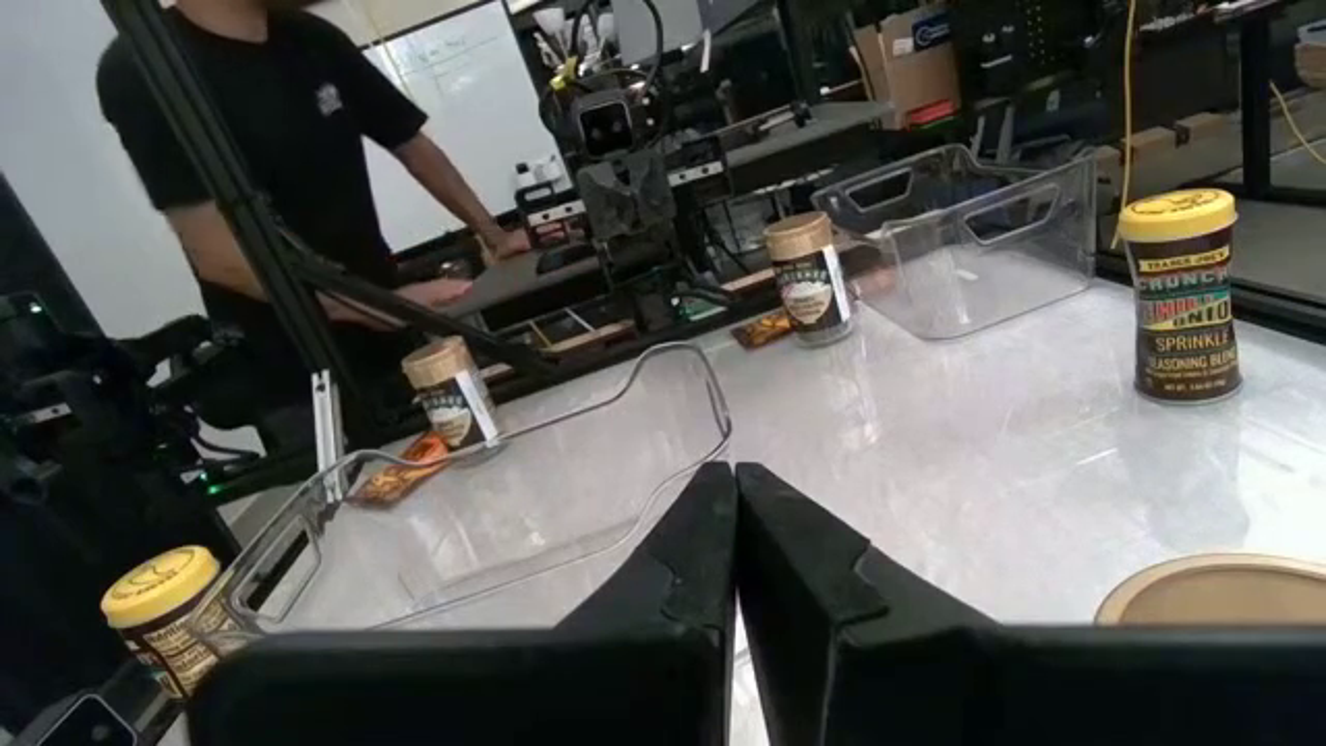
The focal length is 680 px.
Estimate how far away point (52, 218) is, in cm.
244.1
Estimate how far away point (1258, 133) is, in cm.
277.3
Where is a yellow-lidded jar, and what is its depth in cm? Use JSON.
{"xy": [1175, 226], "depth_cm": 33.4}
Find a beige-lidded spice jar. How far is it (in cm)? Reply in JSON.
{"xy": [798, 237], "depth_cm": 58.8}
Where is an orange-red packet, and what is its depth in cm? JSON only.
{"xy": [398, 479], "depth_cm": 65.8}
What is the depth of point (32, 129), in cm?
237.7
